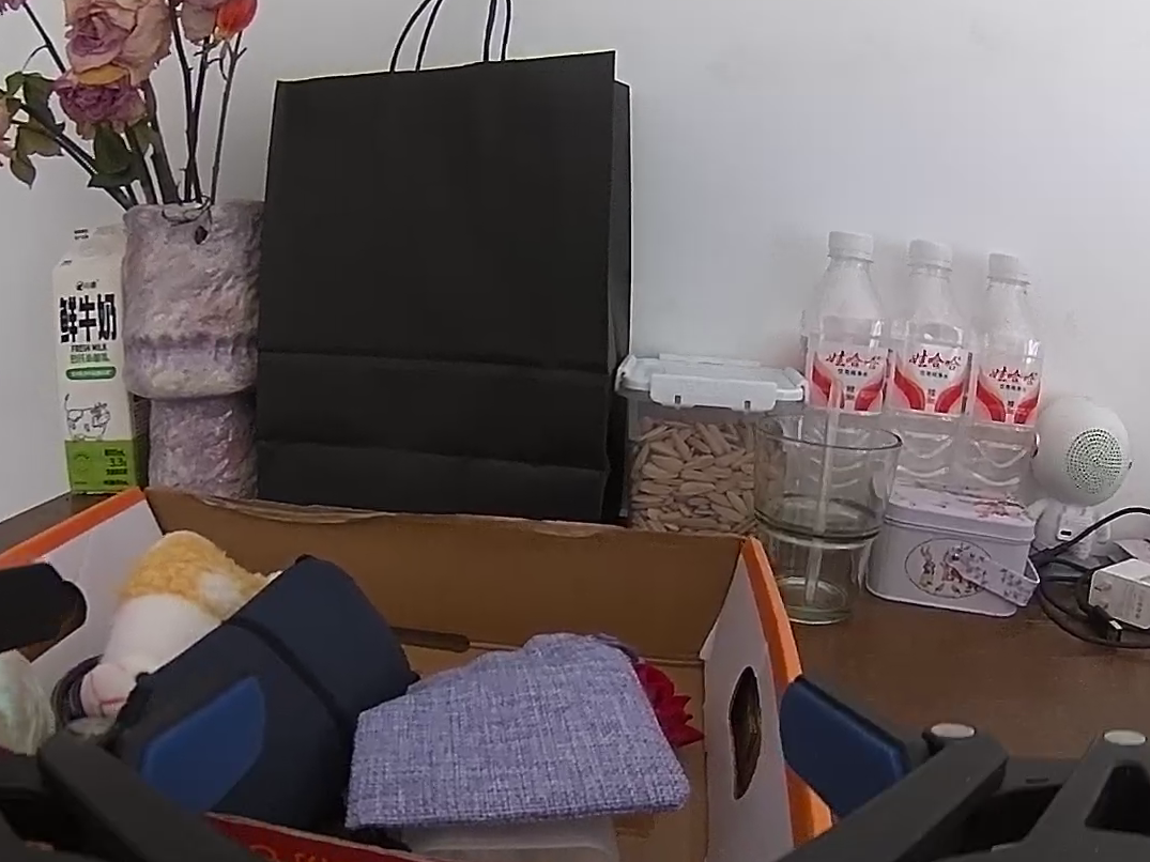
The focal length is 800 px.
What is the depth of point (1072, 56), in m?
0.44
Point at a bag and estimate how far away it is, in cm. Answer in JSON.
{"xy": [443, 343], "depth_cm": 50.9}
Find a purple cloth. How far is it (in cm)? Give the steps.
Location: (550, 729)
Endpoints: (355, 741), (656, 719)
Span in the image = √((656 − 355)² + (741 − 719)²) = 302 px
Real span ≈ 9.6 cm
Depth = focal length × real span ÷ span in the image = 800 × 9.6 ÷ 302 = 25.4 cm
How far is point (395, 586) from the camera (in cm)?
40.0
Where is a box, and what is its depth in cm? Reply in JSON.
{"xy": [460, 585], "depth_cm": 39.3}
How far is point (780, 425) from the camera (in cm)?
46.8
